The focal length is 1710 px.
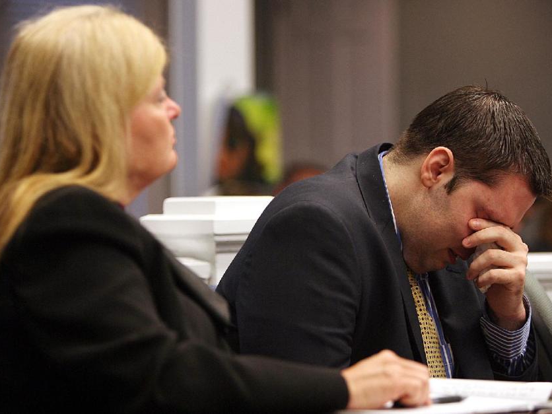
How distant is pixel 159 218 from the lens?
4.29m

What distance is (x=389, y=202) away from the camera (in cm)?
336

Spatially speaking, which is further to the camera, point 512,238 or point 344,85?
point 344,85

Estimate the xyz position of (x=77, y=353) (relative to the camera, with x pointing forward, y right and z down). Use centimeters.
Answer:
(186, -22, 16)

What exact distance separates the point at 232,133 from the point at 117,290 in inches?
249

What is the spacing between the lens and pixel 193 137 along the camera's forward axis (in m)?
8.27

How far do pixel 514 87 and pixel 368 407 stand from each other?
33.3 feet

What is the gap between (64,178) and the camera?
208 centimetres

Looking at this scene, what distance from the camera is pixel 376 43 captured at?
1115cm

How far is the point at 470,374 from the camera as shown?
11.4ft

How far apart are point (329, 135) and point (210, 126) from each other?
315 cm

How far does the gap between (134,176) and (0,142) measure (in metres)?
0.21

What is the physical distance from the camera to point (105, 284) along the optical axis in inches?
75.5

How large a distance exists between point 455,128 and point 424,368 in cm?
115

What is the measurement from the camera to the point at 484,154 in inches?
129

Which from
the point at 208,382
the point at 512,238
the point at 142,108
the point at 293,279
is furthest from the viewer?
the point at 512,238

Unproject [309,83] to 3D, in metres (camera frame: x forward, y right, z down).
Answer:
(11.31, 0.22, -0.82)

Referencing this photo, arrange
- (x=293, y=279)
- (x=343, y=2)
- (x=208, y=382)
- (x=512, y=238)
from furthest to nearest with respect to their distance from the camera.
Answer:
(x=343, y=2)
(x=512, y=238)
(x=293, y=279)
(x=208, y=382)

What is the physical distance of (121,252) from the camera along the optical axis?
2.00 metres

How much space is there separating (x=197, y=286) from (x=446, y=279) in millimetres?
1457

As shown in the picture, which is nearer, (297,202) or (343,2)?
(297,202)

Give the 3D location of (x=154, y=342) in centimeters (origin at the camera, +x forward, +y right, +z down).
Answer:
(191, -14, 15)
